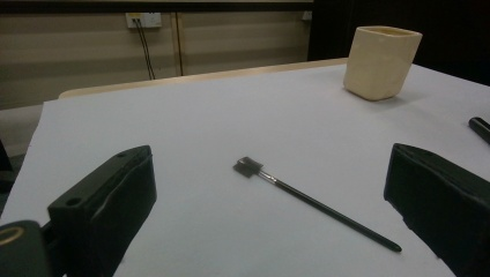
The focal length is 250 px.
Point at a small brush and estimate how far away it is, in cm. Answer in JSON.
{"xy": [247, 166], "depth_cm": 27.3}
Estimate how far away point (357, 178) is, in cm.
26.4
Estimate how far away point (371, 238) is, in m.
0.204
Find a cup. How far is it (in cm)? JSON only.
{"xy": [385, 45], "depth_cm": 38.0}
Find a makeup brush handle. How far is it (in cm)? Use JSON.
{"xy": [291, 191], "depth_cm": 24.3}
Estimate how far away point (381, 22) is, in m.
1.083
